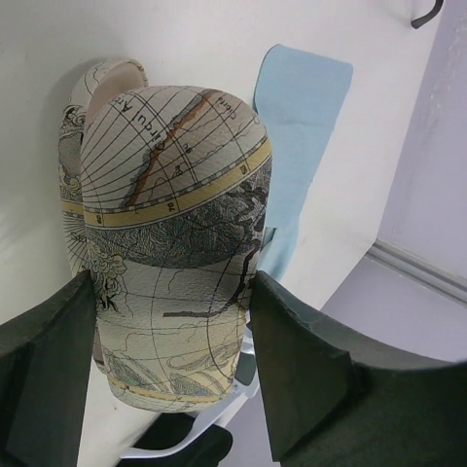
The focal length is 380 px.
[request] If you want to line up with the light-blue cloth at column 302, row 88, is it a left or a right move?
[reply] Right
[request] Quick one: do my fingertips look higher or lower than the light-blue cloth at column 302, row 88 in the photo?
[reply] Lower
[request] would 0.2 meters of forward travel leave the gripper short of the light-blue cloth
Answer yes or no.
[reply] No
